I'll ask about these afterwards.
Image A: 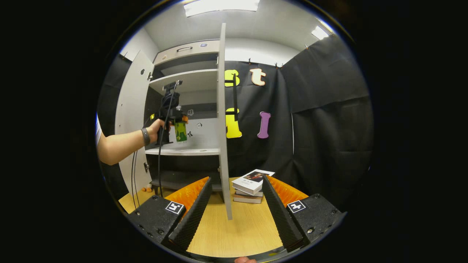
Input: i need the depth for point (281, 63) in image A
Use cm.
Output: 135.7
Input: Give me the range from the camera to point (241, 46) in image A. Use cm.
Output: 121.2
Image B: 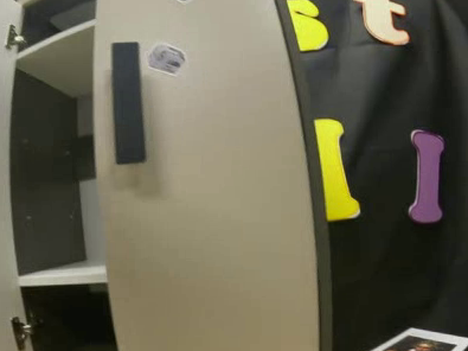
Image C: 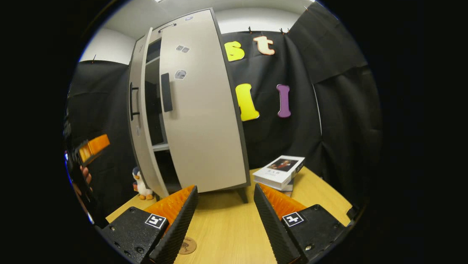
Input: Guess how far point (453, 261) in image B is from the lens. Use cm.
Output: 98.1
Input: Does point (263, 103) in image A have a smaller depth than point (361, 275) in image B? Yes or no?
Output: No.
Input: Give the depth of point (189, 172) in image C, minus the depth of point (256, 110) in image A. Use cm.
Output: -72.9
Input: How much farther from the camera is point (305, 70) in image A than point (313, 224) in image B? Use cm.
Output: 52.5
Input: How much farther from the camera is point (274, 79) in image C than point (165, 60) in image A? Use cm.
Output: 48.8
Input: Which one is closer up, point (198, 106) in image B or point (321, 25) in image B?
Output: point (198, 106) in image B
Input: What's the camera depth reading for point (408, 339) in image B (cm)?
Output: 60.9
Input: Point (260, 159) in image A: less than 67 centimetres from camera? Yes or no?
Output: No.
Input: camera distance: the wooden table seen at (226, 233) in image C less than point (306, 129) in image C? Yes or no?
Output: Yes.
